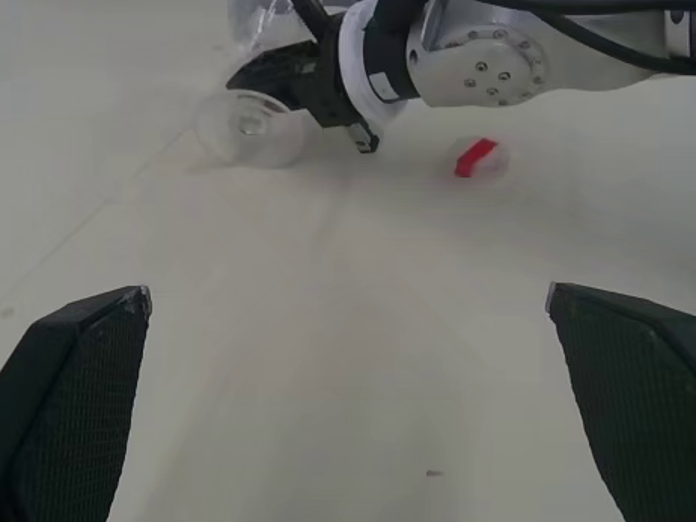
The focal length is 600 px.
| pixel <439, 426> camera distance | 243 mm |
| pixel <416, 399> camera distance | 252 mm |
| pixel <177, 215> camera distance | 345 mm |
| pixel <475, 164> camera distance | 382 mm |
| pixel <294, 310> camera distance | 290 mm |
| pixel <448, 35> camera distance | 279 mm |
